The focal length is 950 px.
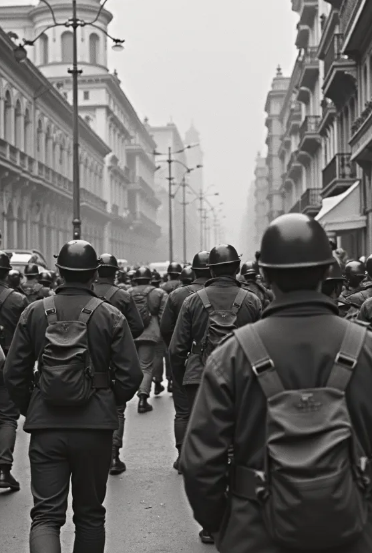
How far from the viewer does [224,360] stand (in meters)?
2.88

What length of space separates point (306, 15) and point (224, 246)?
41.6 m

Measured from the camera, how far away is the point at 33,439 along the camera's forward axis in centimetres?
481

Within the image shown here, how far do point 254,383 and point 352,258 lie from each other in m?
29.8

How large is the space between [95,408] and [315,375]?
2.16 metres

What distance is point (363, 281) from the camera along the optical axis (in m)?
10.5

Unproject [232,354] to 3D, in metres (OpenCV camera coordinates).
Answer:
(0.14, 0.24, 2.88)

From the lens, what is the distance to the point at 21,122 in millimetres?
40718

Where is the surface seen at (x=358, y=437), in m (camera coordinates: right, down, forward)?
(0.51, 0.48, 2.83)

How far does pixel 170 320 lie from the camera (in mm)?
8763

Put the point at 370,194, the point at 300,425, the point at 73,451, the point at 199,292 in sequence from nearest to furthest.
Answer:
the point at 300,425, the point at 73,451, the point at 199,292, the point at 370,194

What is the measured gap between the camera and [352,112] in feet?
99.8

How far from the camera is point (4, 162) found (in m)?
34.5

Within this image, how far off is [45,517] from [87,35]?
64.5m

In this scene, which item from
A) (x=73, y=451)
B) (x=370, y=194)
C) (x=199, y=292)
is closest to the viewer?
(x=73, y=451)

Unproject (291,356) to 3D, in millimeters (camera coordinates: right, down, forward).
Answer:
(312, 236, 2815)

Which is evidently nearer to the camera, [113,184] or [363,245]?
[363,245]

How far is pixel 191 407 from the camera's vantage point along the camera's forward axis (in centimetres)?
749

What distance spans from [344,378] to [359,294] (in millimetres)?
5463

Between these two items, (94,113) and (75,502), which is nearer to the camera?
(75,502)

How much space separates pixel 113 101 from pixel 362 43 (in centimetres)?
4703

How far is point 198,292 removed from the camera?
22.8 feet
